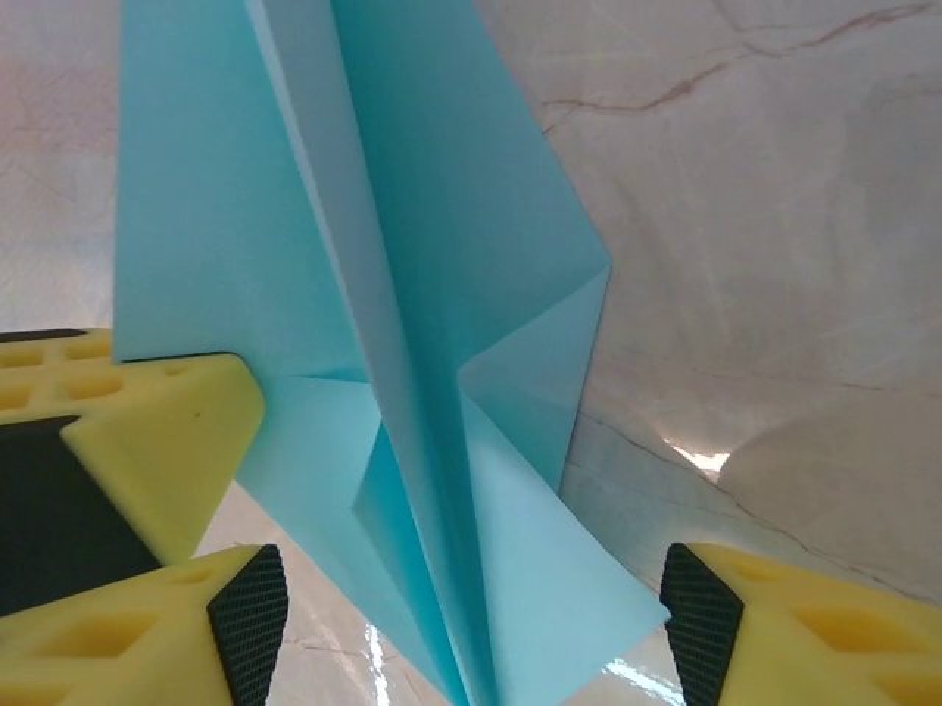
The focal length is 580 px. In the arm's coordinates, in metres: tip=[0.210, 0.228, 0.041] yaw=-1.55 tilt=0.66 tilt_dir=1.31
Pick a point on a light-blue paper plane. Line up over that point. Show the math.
Light-blue paper plane: at (351, 214)
Where the gripper would land: (534, 519)
Error right in the image: about -0.035 m
Error up in the image: about 0.055 m
Image right, in the arm's axes = (cos(yaw), sin(yaw)) = (cos(-1.55), sin(-1.55)) = (0.021, -1.000)
Image up, in the arm's axes = (-sin(yaw), cos(yaw)) = (1.000, 0.021)
Move = error right * image right + error up * image up = -0.035 * (0.021, -1.000) + 0.055 * (1.000, 0.021) = (0.054, 0.036) m
Goal = tip + move = (0.210, 0.228) + (0.054, 0.036) = (0.264, 0.264) m
Distance to move = sqrt(0.054^2 + 0.036^2) = 0.065 m
Already lined up (within 0.02 m)? 0.065 >= 0.02, so no
